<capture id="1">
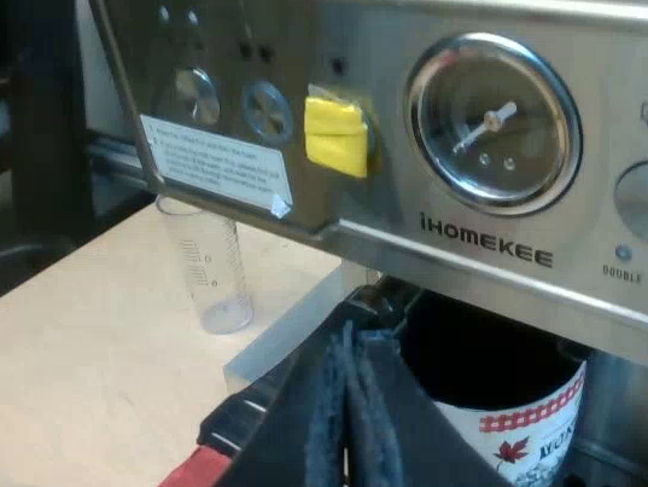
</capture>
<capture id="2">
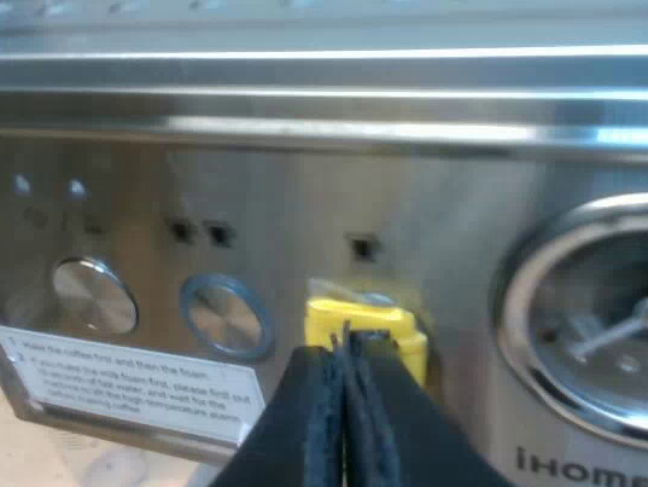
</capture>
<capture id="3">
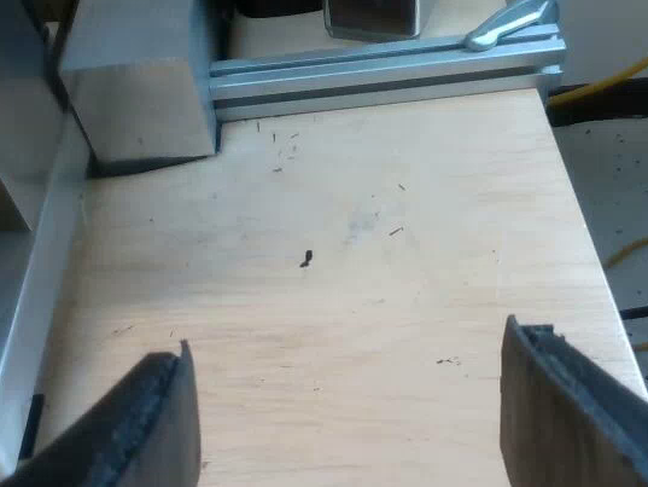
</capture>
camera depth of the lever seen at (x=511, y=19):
49.8 centimetres
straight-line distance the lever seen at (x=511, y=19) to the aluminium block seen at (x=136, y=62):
24.7 centimetres
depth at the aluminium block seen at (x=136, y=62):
44.2 centimetres
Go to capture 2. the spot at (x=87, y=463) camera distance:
43.2 centimetres
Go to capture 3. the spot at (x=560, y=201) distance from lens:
44.3 centimetres
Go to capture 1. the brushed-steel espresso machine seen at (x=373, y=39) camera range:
17.6 centimetres
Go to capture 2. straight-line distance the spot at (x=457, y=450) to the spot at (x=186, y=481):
41.4 centimetres
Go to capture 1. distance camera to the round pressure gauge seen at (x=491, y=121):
16.7 centimetres
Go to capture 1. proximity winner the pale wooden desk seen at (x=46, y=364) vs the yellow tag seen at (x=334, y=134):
The yellow tag
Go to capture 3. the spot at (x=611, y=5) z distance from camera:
135.3 centimetres
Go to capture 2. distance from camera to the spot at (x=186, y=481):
46.6 centimetres
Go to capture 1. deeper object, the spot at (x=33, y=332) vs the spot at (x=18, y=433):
The spot at (x=33, y=332)
